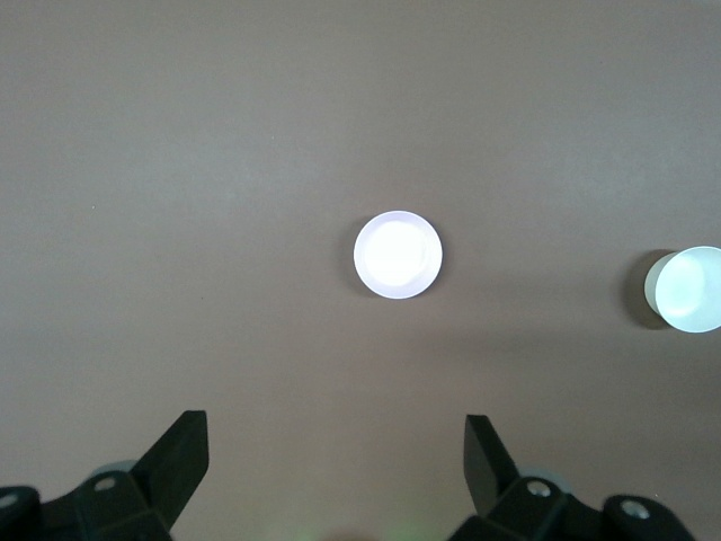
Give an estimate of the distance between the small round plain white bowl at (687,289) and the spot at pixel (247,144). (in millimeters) 651 millimeters
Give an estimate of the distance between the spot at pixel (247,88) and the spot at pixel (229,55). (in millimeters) 51 millimeters
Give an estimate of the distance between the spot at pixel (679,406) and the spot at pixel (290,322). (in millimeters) 597 millimeters
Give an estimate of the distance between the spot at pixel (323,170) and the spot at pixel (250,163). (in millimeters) 106 millimeters
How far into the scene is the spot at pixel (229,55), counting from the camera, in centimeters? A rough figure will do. 61 centimeters
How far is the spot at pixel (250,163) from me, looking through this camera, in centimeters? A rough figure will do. 63 centimeters
